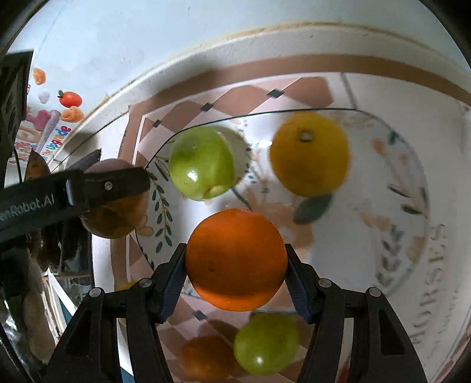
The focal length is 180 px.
A robot reported the green apple located at <202, 166> as the less distant object compared with the orange located at <236, 252>. Was that report accurate? no
Would an on-camera flash light the green apple located at <202, 166> more strongly than the orange located at <236, 252>? no
Which way should the camera turn, left or right, for the oval patterned plate located at <368, 239> to still be visible after whatever is at the centre of the current view has left the frame? right
